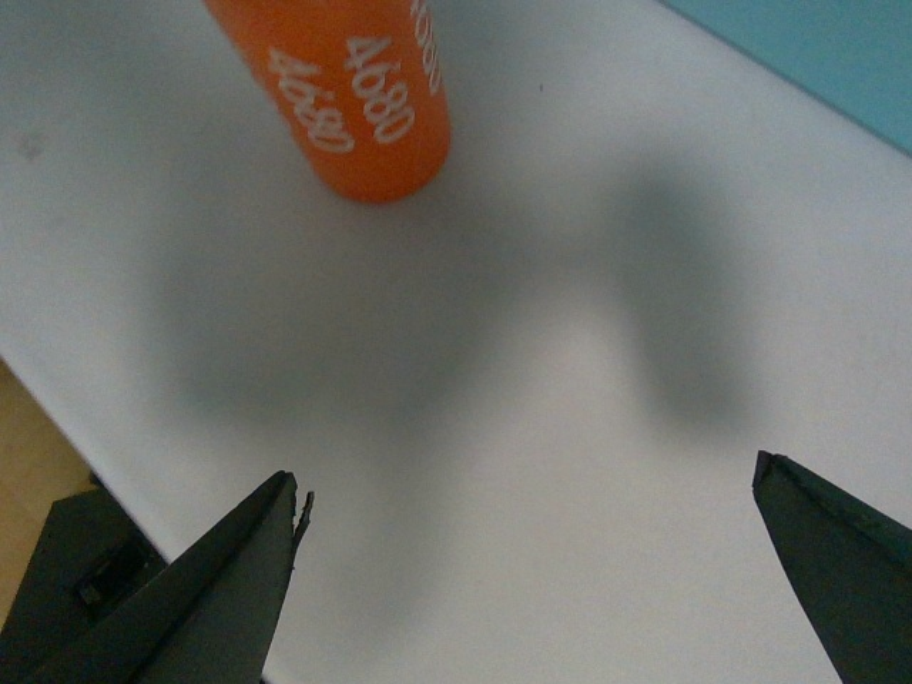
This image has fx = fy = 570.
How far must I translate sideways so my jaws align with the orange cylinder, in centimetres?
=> 3.2 centimetres to the left.
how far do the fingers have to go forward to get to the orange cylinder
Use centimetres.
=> 6.3 centimetres.
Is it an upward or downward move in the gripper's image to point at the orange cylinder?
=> Up.
